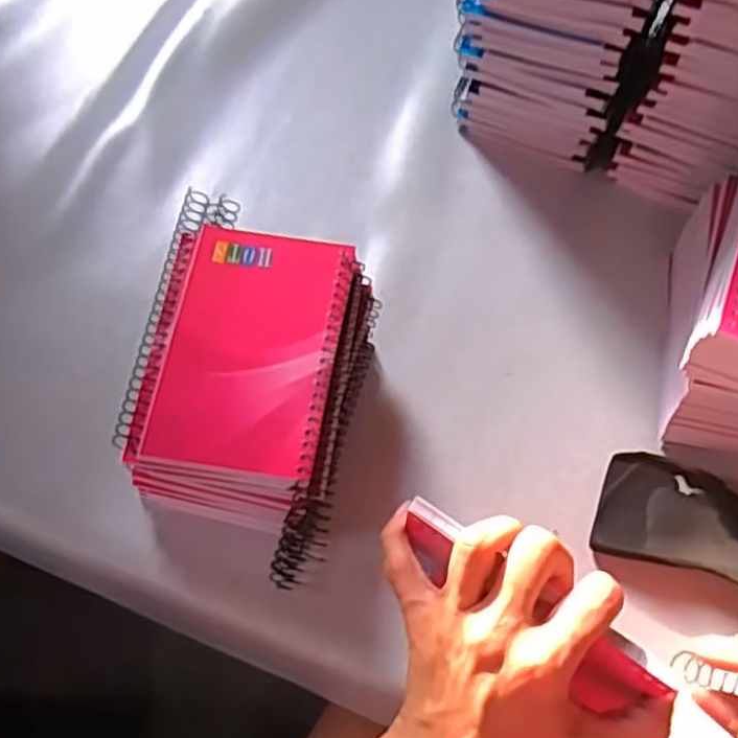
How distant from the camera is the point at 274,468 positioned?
13.76 inches

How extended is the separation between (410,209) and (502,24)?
11.3 centimetres

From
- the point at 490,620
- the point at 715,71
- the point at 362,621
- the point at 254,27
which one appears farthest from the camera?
the point at 254,27

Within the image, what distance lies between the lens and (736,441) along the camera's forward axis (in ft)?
1.332

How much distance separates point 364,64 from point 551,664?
42.6cm

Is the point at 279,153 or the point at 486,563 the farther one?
the point at 279,153

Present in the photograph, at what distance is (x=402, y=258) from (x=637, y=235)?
0.157 meters

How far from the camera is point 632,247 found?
52.1cm

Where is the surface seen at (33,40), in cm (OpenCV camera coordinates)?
(-22.8, -21.9, 56.6)

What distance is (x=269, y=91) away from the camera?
1.815 ft

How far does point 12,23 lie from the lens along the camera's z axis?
573 millimetres

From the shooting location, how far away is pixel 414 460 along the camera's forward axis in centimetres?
42.4

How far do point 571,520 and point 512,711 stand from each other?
0.442ft

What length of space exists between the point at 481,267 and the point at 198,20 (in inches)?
10.91

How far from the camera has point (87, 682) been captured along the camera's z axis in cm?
107.8

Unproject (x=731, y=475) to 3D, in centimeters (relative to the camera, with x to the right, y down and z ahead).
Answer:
(20.0, 6.1, 41.9)

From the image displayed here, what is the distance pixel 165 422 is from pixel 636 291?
1.073 ft

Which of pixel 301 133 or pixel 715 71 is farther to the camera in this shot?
pixel 301 133

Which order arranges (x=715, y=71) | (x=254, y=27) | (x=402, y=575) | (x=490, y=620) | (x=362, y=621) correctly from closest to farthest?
(x=490, y=620) < (x=402, y=575) < (x=362, y=621) < (x=715, y=71) < (x=254, y=27)

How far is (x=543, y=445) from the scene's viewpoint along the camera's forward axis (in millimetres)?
431

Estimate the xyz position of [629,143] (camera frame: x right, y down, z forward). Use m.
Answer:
(0.161, -0.134, 0.494)

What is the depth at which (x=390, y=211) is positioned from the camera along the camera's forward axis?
507 millimetres

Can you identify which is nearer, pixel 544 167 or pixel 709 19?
pixel 709 19
